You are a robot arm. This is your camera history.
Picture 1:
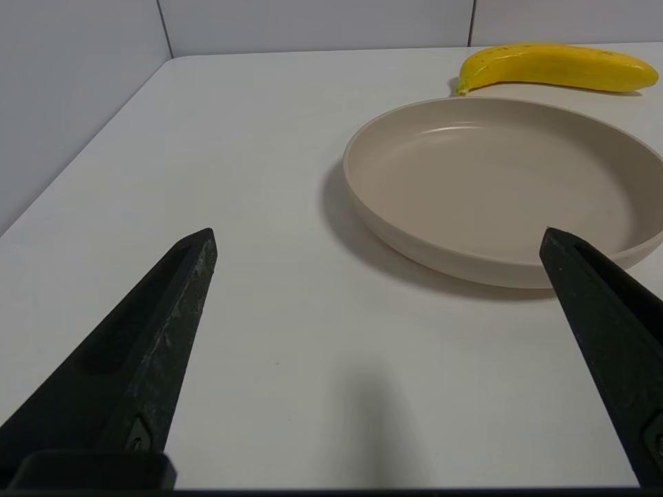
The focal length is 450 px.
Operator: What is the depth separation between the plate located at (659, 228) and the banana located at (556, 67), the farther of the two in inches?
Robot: 8 inches
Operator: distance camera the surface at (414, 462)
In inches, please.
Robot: 7 inches
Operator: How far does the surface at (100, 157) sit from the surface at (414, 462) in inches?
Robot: 14 inches
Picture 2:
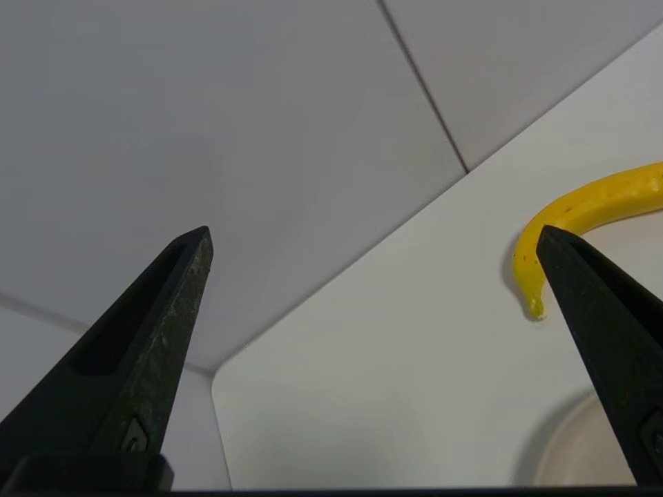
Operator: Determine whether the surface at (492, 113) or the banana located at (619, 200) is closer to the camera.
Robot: the banana located at (619, 200)
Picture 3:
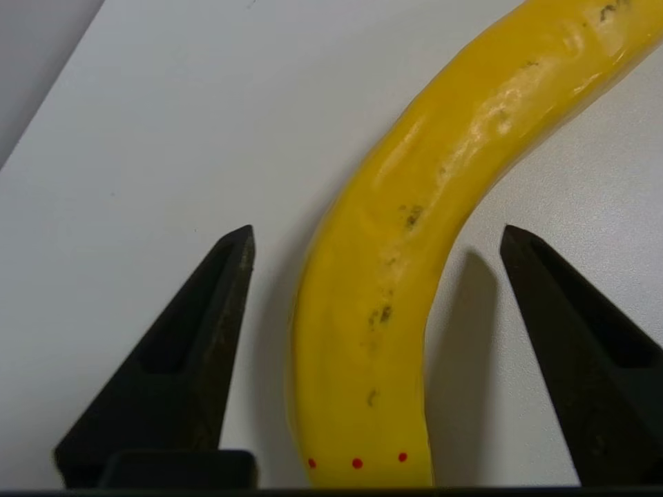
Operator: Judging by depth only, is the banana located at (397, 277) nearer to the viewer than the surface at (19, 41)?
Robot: yes
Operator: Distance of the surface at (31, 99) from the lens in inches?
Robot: 6 inches
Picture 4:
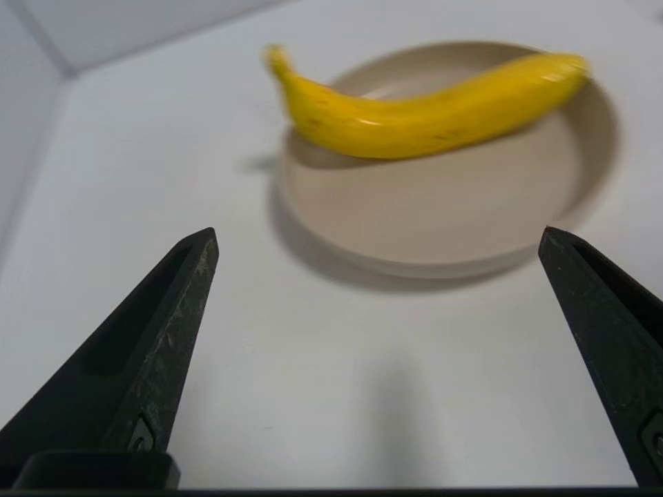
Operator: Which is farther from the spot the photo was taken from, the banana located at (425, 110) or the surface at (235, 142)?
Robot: the surface at (235, 142)
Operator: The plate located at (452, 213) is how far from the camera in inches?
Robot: 11 inches
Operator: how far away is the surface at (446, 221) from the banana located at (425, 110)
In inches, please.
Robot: 3 inches
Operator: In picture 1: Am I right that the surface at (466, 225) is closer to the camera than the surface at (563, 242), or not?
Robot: no
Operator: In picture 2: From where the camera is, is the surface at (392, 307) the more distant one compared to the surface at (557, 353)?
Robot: yes
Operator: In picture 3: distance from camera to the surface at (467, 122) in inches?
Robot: 4 inches
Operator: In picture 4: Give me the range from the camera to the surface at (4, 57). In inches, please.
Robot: 18 inches
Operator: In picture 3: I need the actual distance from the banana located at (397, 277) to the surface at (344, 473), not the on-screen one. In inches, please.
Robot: 2 inches
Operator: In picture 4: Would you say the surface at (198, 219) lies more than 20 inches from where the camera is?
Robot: no
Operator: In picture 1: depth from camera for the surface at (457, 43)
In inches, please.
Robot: 23 inches
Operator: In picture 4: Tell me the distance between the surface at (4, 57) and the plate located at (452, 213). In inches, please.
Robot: 19 inches
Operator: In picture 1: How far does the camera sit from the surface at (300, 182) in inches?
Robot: 14 inches
